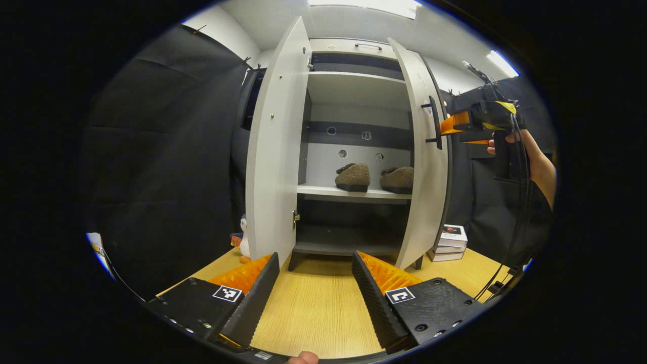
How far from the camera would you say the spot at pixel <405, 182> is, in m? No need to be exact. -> 0.41m
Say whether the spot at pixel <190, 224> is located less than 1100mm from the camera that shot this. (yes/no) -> yes
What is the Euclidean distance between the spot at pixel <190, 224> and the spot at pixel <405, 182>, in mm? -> 947mm
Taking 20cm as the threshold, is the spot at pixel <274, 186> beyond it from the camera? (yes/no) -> yes
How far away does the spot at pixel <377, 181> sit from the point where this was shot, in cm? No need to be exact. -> 75cm
